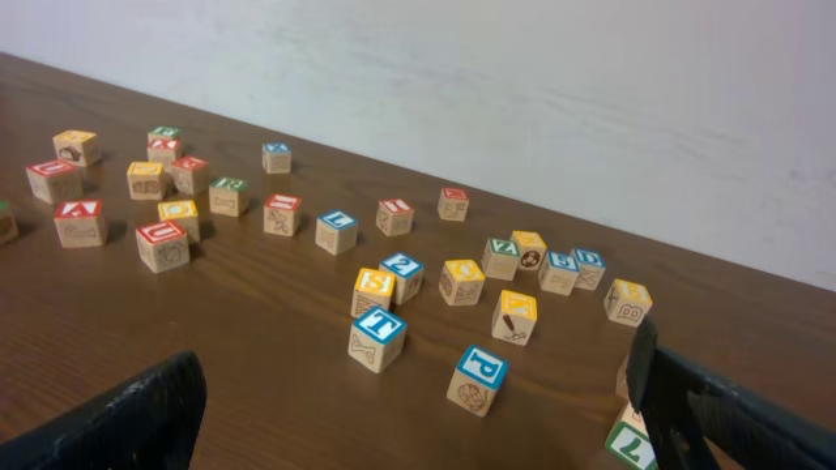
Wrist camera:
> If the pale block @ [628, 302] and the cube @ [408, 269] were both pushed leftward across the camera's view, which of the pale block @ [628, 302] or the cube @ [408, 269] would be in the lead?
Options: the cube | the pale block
the cube
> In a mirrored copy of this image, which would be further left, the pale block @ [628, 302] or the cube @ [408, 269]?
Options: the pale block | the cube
the pale block
